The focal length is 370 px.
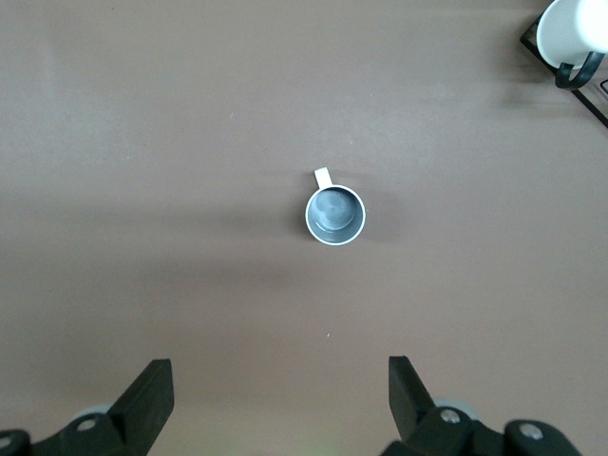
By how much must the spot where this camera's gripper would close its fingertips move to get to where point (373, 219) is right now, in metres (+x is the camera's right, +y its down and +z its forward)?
(0.120, -0.075, 0.434)

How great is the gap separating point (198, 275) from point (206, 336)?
4.44 inches

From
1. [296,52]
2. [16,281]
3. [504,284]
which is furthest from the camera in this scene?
[16,281]

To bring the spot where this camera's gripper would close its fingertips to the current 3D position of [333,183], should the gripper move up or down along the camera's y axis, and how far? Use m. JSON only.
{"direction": "up", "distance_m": 0.133}

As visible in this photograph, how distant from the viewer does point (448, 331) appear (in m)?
0.621

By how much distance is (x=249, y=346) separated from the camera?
2.116 ft

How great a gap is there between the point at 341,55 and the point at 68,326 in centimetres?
66.1

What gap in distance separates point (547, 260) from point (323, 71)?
0.470 m

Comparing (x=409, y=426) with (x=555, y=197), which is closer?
(x=409, y=426)

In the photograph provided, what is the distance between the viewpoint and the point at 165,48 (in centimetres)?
57.2

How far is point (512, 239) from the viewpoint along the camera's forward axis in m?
0.590

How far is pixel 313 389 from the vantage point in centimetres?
65.2

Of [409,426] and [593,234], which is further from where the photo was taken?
[593,234]

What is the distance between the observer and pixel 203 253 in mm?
622

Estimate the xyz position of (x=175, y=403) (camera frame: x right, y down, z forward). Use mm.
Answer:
(-241, 320, 671)

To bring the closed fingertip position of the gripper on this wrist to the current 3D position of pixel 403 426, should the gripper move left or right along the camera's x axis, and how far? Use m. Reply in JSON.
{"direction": "right", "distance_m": 0.045}

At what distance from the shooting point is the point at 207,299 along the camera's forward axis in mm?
635

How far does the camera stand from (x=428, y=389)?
25.18 inches

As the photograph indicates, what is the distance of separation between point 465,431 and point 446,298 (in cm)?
55.1

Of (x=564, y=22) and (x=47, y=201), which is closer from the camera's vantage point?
(x=564, y=22)

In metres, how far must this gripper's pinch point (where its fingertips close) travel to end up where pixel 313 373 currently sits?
0.521

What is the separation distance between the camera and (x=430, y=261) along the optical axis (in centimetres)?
60.4

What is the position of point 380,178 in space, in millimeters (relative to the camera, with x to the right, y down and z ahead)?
(118, -82, 587)

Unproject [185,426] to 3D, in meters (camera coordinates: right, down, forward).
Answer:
(-0.224, 0.366, 0.678)

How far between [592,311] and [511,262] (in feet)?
0.524

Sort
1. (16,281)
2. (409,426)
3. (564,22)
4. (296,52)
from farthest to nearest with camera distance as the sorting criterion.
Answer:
(16,281), (296,52), (564,22), (409,426)

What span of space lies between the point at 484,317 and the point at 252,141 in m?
0.482
